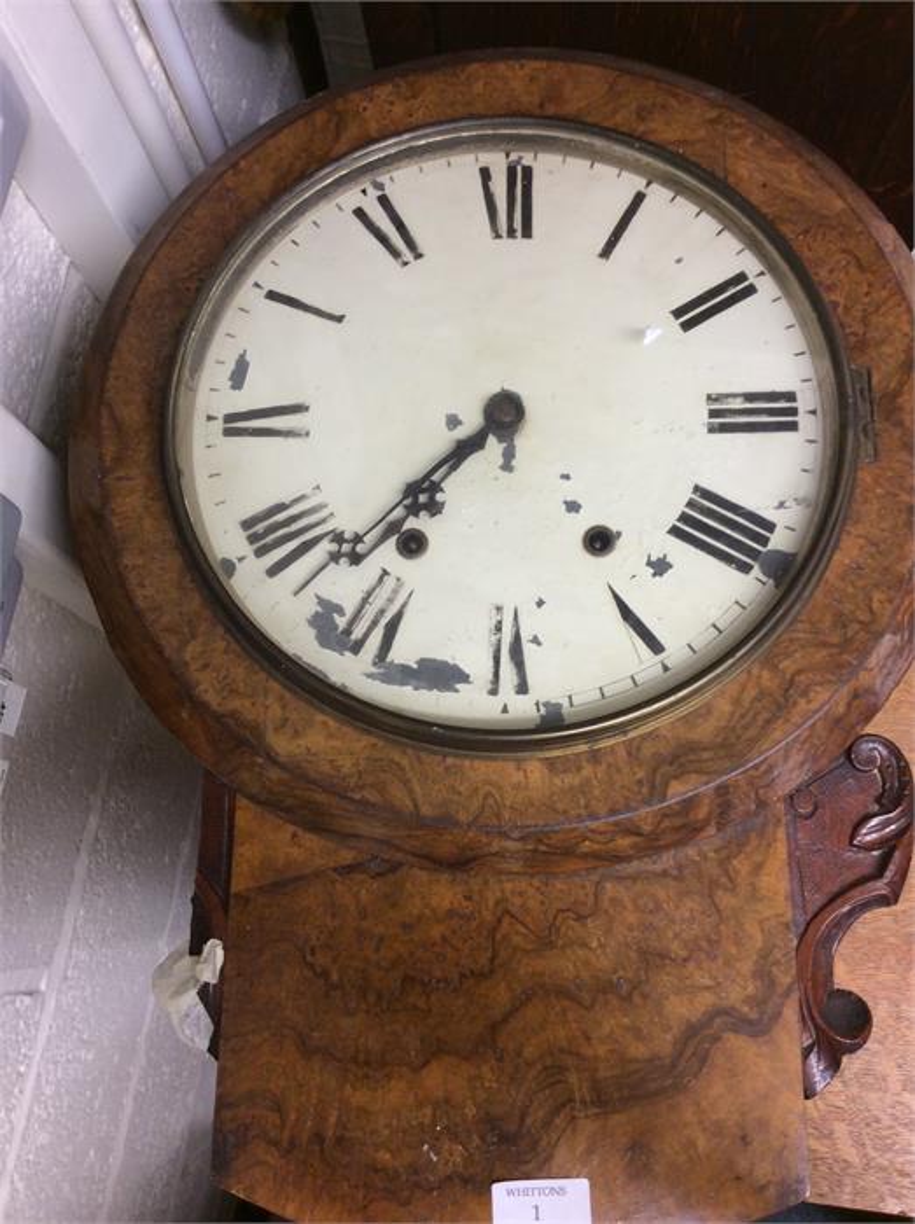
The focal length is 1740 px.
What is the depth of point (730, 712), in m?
0.750
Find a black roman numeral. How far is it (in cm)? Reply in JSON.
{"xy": [723, 528], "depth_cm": 77.4}
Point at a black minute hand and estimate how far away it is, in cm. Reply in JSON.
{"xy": [436, 472], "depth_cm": 79.4}
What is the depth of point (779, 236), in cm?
79.5
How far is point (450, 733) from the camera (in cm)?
75.2
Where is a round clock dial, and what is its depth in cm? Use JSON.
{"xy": [509, 431], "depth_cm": 79.6}
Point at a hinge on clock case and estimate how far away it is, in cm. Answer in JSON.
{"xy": [865, 413], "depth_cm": 77.5}
